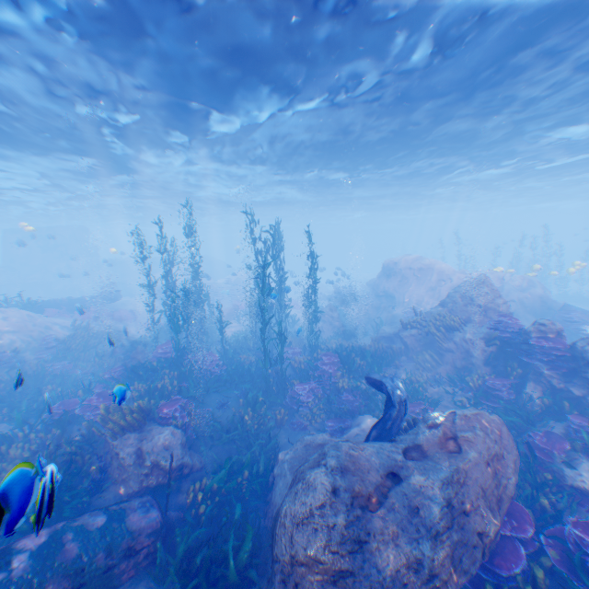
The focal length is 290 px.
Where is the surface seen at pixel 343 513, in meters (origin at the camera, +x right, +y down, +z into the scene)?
(0.86, 3.81, 5.13)

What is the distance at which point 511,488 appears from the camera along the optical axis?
6.25 metres

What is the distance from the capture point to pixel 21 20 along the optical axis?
8.10 metres

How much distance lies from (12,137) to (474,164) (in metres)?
30.5

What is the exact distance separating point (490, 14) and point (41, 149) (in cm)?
2219

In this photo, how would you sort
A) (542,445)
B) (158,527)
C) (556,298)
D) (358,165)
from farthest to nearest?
(556,298) > (358,165) > (542,445) > (158,527)

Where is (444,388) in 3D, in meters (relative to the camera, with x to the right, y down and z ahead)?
(5.93, 3.74, 11.68)

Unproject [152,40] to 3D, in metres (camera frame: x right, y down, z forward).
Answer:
(-4.35, -7.78, 9.00)

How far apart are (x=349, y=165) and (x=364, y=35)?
45.0ft

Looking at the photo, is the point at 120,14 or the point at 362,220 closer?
the point at 120,14

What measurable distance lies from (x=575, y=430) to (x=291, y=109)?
15676mm

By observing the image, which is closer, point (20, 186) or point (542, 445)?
point (542, 445)

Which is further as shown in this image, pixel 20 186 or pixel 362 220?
pixel 362 220

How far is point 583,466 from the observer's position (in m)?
7.25

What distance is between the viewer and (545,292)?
65.5ft

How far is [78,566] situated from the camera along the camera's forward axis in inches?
202

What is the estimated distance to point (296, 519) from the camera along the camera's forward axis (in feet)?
16.7

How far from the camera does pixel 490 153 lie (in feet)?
69.1

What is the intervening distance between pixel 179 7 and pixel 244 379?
41.5 ft

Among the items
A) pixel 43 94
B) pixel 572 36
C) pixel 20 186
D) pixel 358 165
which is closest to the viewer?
pixel 572 36

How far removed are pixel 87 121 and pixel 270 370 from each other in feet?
48.5

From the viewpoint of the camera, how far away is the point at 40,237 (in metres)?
38.2

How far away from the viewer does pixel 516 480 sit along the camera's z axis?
7.62m
